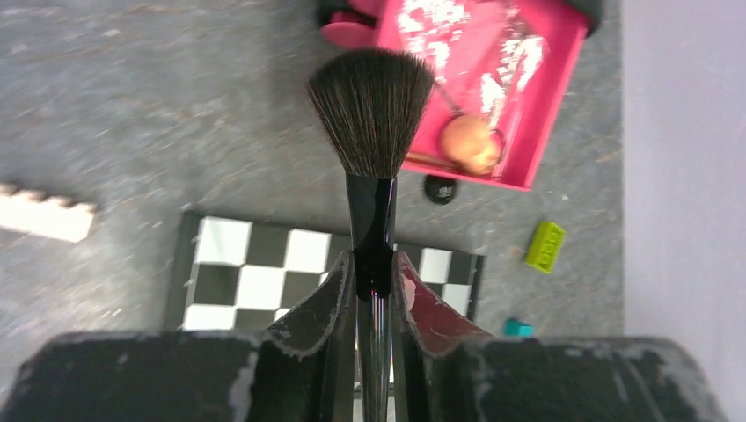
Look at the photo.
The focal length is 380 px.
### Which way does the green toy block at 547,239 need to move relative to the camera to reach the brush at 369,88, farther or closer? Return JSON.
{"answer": "closer"}

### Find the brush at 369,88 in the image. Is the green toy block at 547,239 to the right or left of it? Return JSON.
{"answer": "right"}

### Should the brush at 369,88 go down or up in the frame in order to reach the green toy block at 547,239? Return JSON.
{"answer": "down"}

